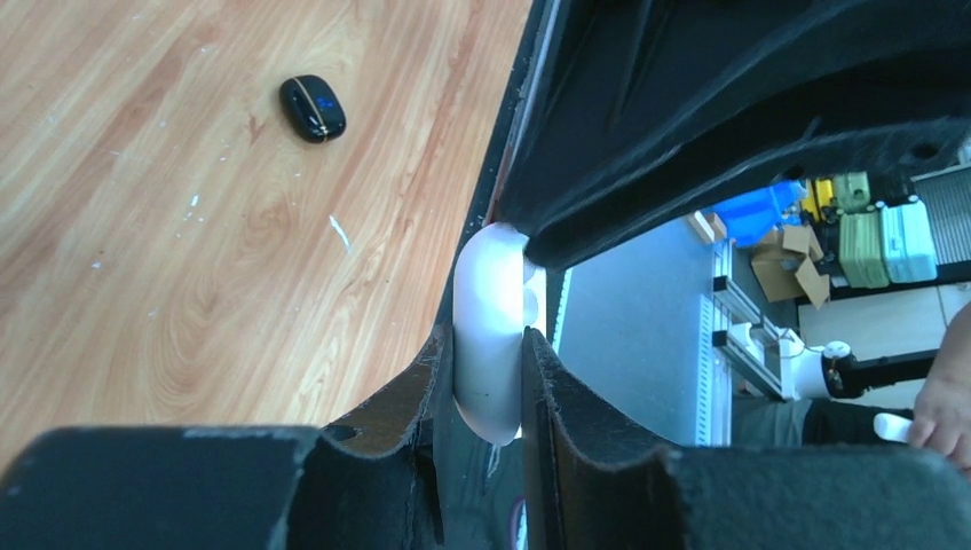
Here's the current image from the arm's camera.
1. Compute the real length of the case at [908, 249]. Give it in meters.
0.55
2. What's the z-distance of the case at [908, 249] from the camera? Give it in meters.
3.44
